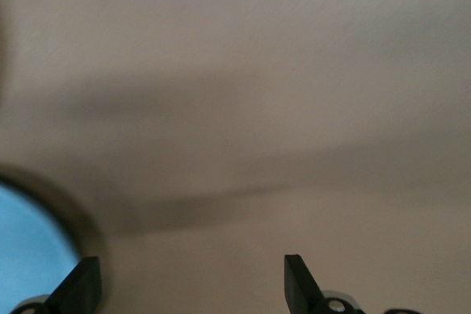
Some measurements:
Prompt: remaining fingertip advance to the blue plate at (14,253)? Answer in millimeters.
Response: 109 mm

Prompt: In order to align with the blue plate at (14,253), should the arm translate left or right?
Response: Left

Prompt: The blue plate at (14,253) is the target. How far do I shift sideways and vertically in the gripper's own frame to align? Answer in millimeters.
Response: 167 mm left and 49 mm down

